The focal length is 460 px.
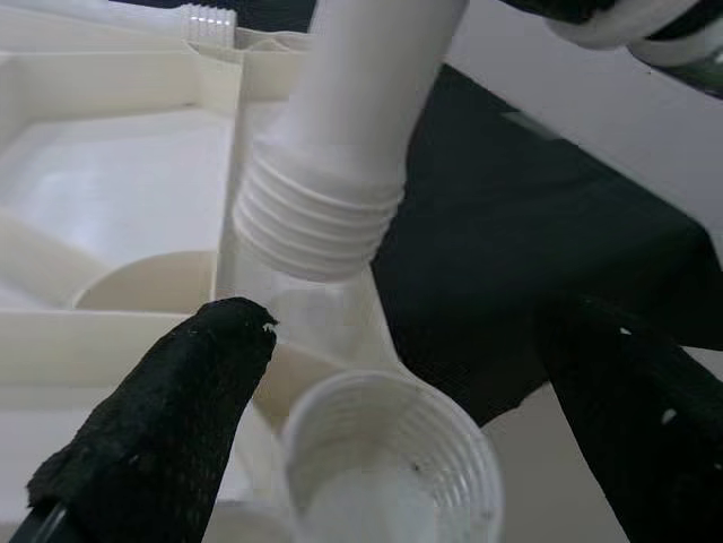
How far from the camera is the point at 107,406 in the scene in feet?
0.20

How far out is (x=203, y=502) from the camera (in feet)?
0.23

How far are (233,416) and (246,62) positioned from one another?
0.960 feet

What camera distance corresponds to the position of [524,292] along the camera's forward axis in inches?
10.70

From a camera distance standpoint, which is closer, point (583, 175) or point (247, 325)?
point (247, 325)

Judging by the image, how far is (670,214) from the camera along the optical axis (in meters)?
0.41

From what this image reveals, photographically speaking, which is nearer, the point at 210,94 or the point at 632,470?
the point at 632,470

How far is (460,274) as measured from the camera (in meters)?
0.27

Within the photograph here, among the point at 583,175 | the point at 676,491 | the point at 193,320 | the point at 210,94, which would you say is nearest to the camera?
the point at 676,491

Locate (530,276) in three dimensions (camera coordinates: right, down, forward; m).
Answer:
(0.103, 0.003, 0.283)

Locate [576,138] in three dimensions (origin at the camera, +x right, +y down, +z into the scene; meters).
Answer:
(0.229, -0.144, 0.491)

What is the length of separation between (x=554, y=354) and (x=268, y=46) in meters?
0.32

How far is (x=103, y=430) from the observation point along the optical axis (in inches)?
2.29

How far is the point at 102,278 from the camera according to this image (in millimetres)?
156

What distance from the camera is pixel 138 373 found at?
0.221ft

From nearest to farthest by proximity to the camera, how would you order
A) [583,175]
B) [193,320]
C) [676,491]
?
[676,491]
[193,320]
[583,175]

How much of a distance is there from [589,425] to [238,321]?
6.6 centimetres

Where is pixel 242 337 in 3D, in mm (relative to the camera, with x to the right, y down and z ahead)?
(-23, 12, 88)

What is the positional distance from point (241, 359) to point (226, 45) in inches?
11.52

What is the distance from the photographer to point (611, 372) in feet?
0.25

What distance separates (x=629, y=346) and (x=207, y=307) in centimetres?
7.6

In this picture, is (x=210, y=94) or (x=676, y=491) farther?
(x=210, y=94)

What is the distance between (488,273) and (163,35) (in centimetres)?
26.2
